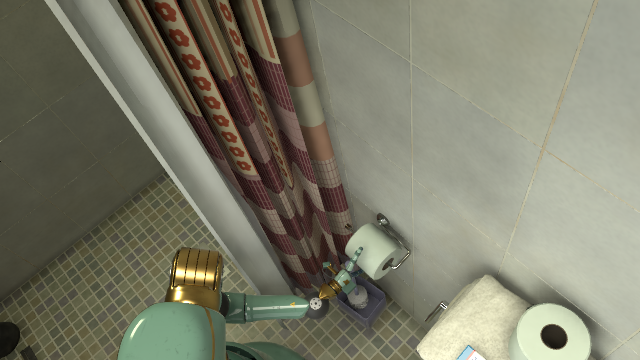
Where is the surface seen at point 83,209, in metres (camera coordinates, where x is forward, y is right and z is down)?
(2.166, -0.929, 0.116)

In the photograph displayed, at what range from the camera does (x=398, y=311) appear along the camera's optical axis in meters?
1.909

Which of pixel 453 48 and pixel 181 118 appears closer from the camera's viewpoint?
pixel 453 48

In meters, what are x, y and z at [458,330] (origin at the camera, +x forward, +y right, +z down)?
(1.028, 0.258, 0.280)

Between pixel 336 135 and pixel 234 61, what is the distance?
34.0cm

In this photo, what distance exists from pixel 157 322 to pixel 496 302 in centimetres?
61.4

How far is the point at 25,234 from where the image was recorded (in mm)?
2041

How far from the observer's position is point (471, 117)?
772 mm

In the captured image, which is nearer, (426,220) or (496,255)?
(496,255)

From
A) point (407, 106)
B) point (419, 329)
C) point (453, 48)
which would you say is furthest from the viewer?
point (419, 329)

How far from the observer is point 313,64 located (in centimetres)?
107.7

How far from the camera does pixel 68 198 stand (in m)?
2.080

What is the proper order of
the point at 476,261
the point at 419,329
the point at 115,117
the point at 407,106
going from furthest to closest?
the point at 115,117, the point at 419,329, the point at 476,261, the point at 407,106

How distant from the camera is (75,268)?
2187 millimetres

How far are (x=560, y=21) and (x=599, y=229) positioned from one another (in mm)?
312

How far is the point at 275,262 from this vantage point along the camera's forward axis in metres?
1.505

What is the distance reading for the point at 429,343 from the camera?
1.038 metres

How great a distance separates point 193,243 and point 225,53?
4.519ft

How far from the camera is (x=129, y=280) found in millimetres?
2124

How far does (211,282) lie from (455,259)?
526 millimetres

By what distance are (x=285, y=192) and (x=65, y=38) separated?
0.911 metres

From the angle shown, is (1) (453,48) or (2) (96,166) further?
(2) (96,166)

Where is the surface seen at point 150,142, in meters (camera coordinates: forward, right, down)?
(0.920, -0.283, -0.063)
